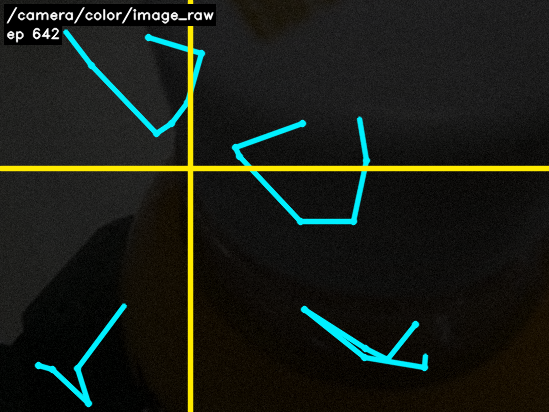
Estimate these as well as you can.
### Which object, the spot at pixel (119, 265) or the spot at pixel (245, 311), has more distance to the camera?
the spot at pixel (119, 265)

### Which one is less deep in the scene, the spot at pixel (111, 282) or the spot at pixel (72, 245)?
the spot at pixel (111, 282)

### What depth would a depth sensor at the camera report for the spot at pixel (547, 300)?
66 millimeters

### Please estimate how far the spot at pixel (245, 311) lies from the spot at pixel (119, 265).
29 millimeters

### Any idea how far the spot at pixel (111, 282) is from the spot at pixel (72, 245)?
169 millimeters

